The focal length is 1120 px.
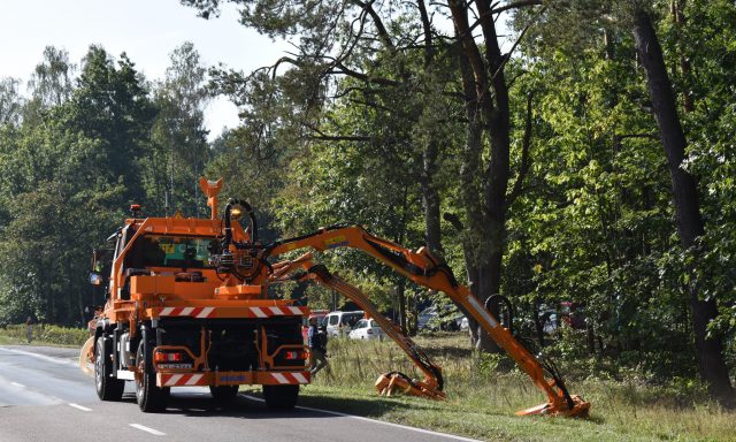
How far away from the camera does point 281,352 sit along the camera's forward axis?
1747 centimetres

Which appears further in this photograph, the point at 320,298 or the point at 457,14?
the point at 320,298

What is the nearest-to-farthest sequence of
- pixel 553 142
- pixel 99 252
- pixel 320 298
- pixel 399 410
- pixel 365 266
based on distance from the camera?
pixel 399 410
pixel 99 252
pixel 553 142
pixel 365 266
pixel 320 298

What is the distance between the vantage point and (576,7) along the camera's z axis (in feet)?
78.5

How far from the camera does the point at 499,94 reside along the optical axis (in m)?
30.8

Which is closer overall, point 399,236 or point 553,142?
point 553,142

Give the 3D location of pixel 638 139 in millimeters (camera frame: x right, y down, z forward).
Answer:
(7721, -2311, 32062)

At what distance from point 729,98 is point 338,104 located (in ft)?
67.3

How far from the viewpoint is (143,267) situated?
20.1 metres

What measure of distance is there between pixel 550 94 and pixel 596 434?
2288 centimetres

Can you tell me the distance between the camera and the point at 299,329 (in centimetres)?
1764

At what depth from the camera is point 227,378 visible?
56.3 feet

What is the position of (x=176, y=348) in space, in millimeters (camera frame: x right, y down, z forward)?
(-2884, 1914, 16938)

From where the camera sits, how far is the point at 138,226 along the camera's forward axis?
20.4 metres

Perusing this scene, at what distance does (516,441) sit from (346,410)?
4821mm

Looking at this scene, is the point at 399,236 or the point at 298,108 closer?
the point at 298,108

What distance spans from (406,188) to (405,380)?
32.9 feet

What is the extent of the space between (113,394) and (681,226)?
1330 cm

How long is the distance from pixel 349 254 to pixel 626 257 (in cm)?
1353

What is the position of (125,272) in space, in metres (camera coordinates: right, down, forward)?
(-4.33, 0.91, 20.09)

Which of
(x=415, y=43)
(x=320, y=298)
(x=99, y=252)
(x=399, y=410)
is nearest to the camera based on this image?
(x=399, y=410)

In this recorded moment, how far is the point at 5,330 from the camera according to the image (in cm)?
7681

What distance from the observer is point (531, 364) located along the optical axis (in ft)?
57.6
